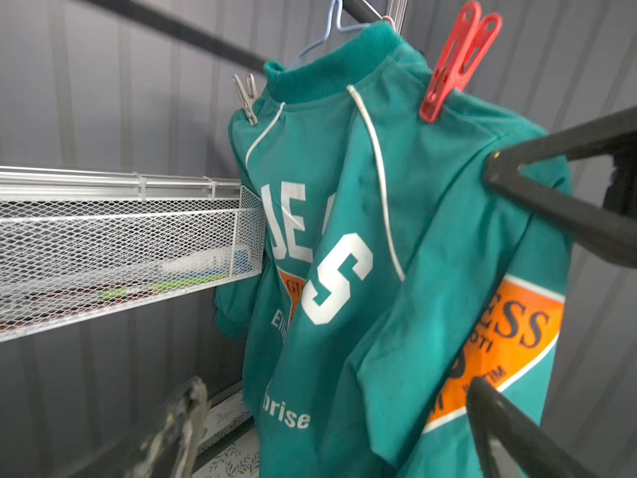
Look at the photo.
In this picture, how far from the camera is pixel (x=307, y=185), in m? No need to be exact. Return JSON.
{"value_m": 0.25}

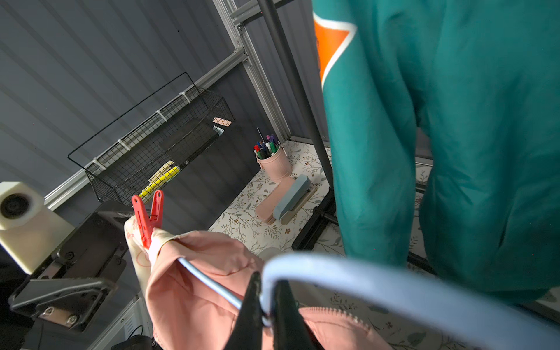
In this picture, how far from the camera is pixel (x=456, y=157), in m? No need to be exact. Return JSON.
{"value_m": 0.15}

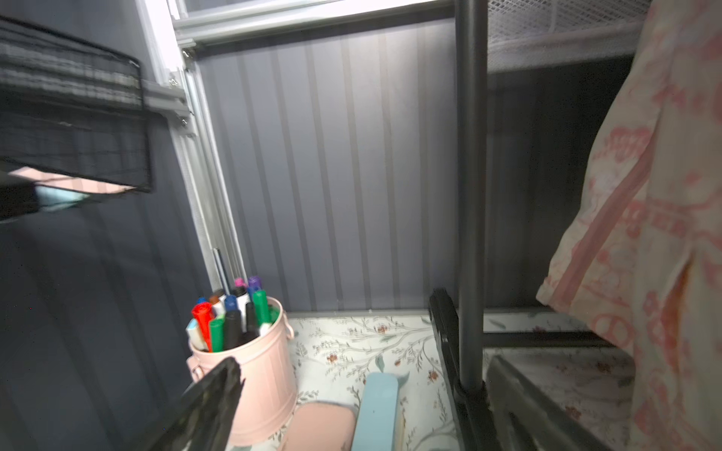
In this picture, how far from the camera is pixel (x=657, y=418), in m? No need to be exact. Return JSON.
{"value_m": 0.18}

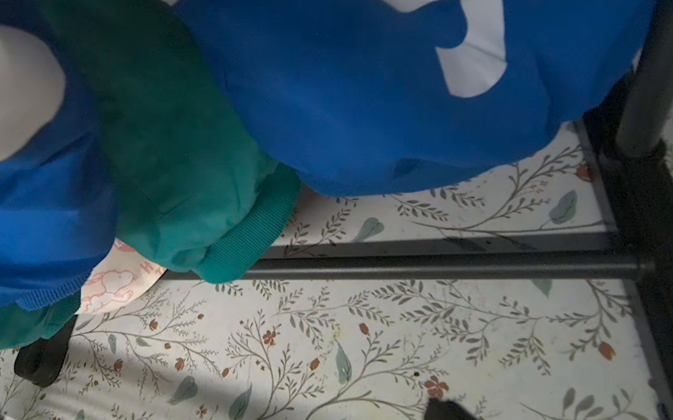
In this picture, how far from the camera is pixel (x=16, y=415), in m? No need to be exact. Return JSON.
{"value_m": 0.42}

